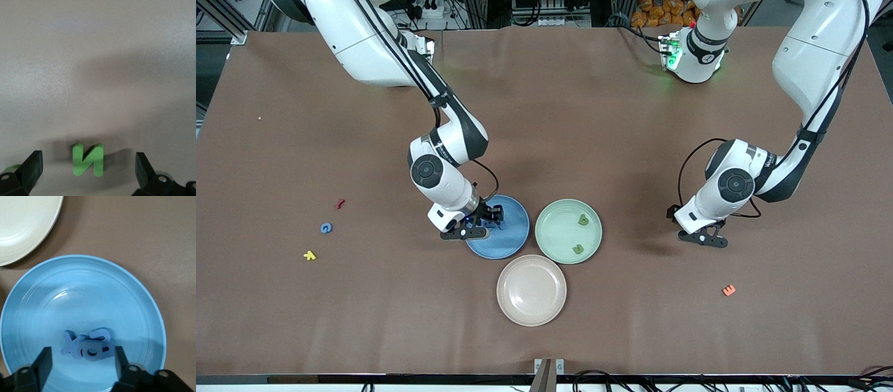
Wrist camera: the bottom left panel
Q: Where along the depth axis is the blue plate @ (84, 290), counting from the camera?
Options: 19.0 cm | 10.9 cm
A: 19.0 cm
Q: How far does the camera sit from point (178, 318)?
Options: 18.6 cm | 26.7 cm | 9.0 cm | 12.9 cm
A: 18.6 cm
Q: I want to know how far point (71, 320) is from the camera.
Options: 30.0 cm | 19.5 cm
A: 19.5 cm
